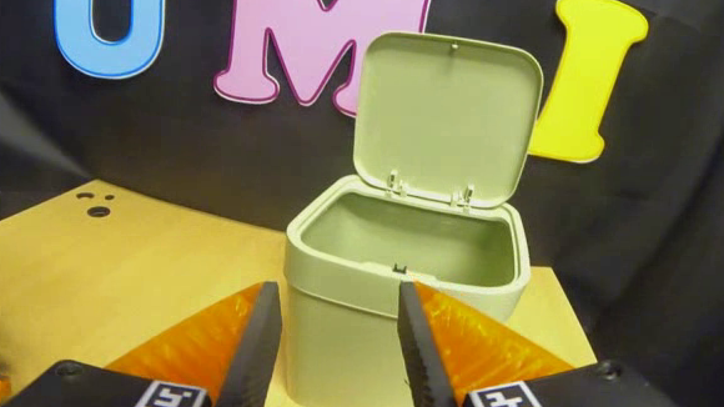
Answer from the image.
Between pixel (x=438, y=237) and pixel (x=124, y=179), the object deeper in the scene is pixel (x=124, y=179).
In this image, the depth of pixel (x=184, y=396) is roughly 7.7 centimetres.
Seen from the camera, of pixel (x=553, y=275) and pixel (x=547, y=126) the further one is pixel (x=553, y=275).
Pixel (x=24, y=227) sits 62.3 centimetres from the camera.
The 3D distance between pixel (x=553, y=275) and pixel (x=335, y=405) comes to 56.7 centimetres.
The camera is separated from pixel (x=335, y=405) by 39.9 centimetres.
